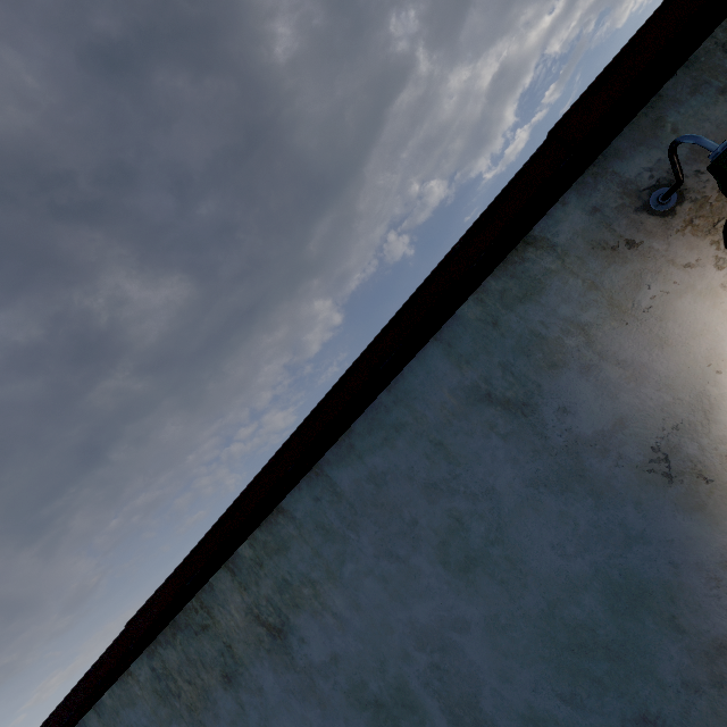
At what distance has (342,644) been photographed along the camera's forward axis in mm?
2604

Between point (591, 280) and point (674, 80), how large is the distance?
1027 mm

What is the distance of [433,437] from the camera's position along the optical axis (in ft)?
7.61

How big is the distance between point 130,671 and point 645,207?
5.46m

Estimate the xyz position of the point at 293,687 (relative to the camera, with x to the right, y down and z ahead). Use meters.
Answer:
(-0.53, 2.47, 2.77)

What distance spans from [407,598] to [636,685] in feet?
4.20

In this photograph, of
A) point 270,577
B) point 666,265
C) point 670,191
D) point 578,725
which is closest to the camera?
point 670,191

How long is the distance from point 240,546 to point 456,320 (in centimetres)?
242

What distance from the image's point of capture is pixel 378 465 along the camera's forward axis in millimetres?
2459

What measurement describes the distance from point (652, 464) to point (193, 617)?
11.8 feet

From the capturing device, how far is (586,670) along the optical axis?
2045 millimetres

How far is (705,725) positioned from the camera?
6.09 feet

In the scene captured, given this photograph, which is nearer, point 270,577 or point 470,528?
point 470,528

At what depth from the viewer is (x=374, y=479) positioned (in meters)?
2.47

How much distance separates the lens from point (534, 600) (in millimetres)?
2131

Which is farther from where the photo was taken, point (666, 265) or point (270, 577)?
point (270, 577)

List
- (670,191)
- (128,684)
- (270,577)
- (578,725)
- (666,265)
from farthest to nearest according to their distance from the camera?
(128,684)
(270,577)
(578,725)
(666,265)
(670,191)

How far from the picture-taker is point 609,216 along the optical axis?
1937 mm

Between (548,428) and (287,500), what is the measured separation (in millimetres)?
1869

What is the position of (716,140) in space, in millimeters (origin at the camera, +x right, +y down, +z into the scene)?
(1716, -1086, 1769)

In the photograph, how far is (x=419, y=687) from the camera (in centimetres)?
240

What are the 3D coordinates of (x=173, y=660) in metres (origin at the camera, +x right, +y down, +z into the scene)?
(-1.69, 2.64, 3.23)
